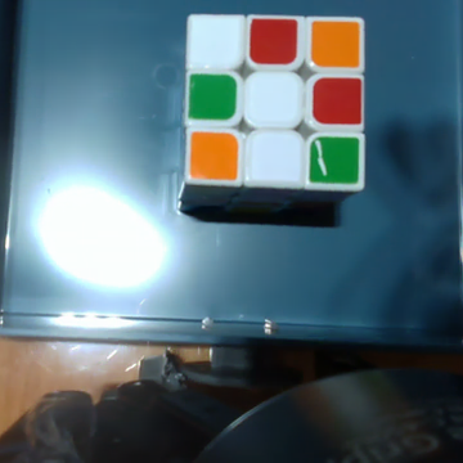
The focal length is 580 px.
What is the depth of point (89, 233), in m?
0.23
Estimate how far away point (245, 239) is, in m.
0.23
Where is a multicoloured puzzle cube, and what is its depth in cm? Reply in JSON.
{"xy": [274, 91], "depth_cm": 18.0}
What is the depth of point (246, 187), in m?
0.18
